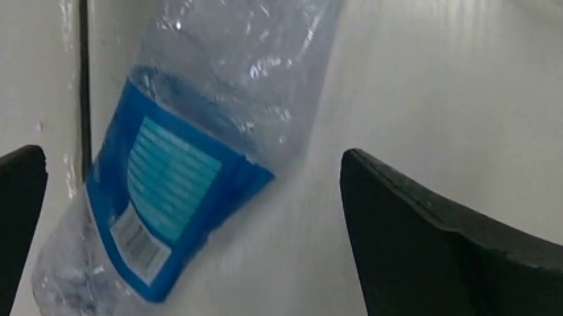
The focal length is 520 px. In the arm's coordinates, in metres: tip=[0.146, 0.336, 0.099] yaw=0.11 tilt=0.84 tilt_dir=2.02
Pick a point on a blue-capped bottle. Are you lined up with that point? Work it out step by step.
Blue-capped bottle: at (212, 121)
Going straight down, the gripper lands at: (243, 131)
Gap right in the image ≈ -0.011 m
Gap up in the image ≈ 0.004 m
Image right, in the arm's axes = (cos(yaw), sin(yaw)) = (cos(0.11), sin(0.11)) = (0.994, 0.110)
Image up, in the arm's axes = (-sin(yaw), cos(yaw)) = (-0.110, 0.994)
Move = gap right · image right + gap up · image up = -0.011 · (0.994, 0.110) + 0.004 · (-0.110, 0.994) = (-0.011, 0.003) m
New position = tip + move = (0.146, 0.336) + (-0.011, 0.003) = (0.135, 0.339) m
Distance to move = √((-0.011)² + 0.003²) = 0.011 m
Lined up (within 0.02 m)? 0.011 < 0.02, so yes
